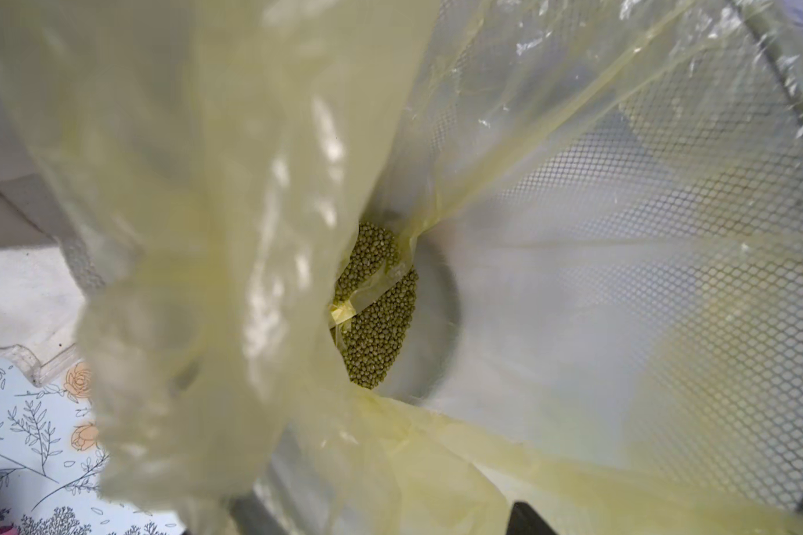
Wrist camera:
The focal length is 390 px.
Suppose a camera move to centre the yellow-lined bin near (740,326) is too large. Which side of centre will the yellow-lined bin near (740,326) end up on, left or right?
left
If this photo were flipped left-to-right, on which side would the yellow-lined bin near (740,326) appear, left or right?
left
